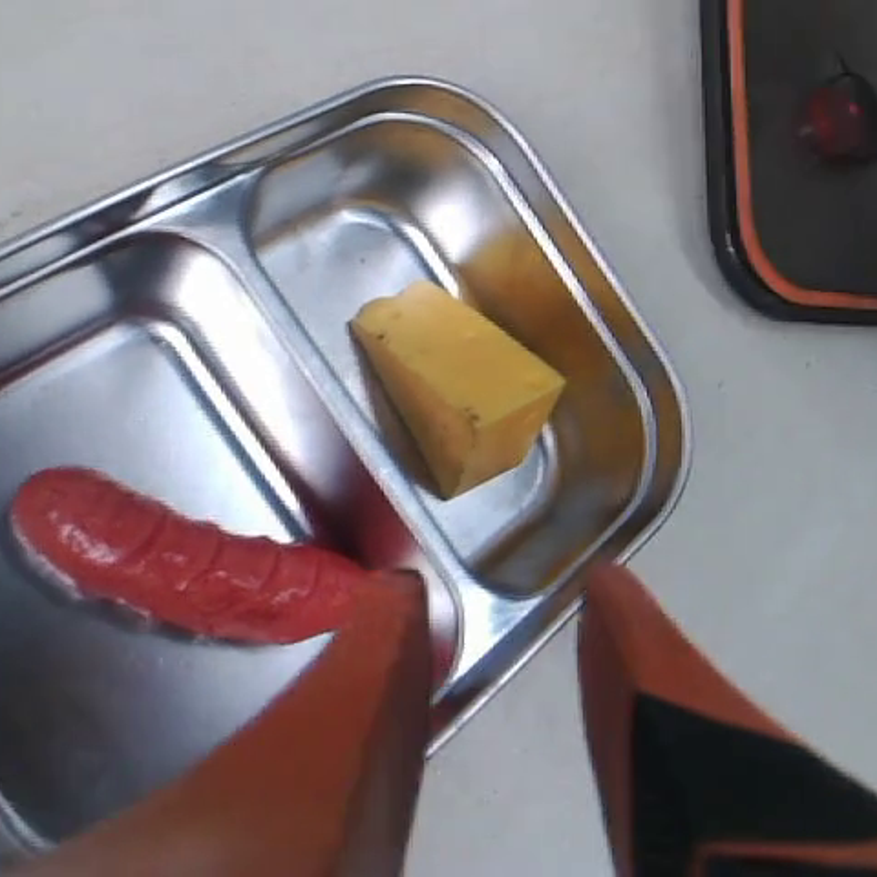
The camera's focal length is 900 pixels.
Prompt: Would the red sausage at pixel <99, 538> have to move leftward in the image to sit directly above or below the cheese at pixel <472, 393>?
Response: no

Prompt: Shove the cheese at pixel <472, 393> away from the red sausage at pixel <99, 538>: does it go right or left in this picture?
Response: right

